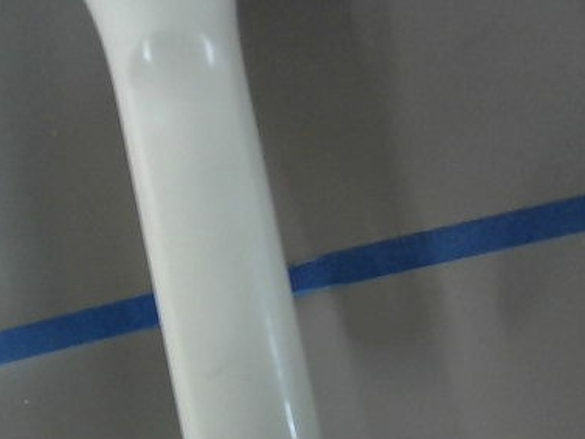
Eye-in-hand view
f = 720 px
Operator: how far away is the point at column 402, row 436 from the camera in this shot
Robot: 0.208 m
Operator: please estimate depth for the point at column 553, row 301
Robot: 0.196 m
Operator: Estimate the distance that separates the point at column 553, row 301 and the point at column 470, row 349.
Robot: 0.025 m
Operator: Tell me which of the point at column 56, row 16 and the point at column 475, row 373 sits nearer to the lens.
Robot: the point at column 56, row 16
